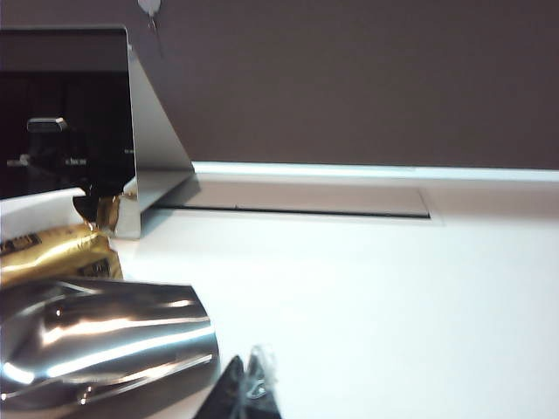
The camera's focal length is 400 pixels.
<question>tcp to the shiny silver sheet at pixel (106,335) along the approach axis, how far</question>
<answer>Close to 5.0 in.</answer>
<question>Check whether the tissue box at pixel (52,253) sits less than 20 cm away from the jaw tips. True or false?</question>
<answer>False.</answer>
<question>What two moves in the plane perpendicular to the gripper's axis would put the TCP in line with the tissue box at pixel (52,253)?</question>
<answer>Aligning the claw with the tissue box at pixel (52,253) in the gripper frame takes 7.3 in to the left and 4.8 in down.</answer>
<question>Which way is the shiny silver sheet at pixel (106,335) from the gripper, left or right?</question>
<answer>Left, I think.</answer>
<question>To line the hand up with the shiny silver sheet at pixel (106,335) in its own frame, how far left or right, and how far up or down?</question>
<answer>It's 4.7 in to the left and 5.5 in down in the gripper's frame.</answer>
